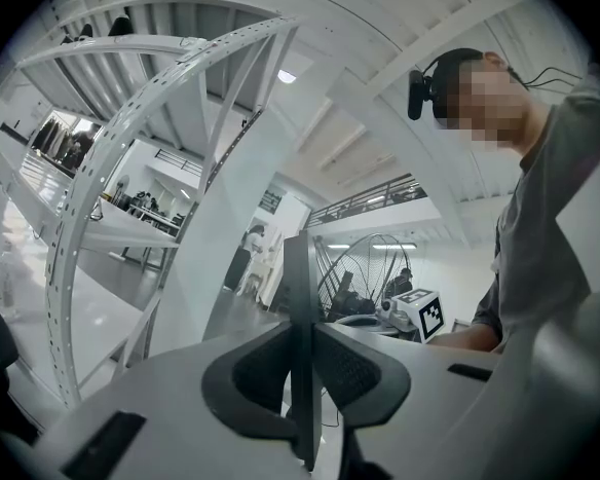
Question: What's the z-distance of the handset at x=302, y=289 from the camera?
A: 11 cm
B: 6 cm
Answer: A

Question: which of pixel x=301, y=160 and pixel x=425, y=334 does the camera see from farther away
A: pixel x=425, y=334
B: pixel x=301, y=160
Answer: B

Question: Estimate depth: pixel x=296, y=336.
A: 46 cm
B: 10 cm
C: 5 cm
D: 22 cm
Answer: B

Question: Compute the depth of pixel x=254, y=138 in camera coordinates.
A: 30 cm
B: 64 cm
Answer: B

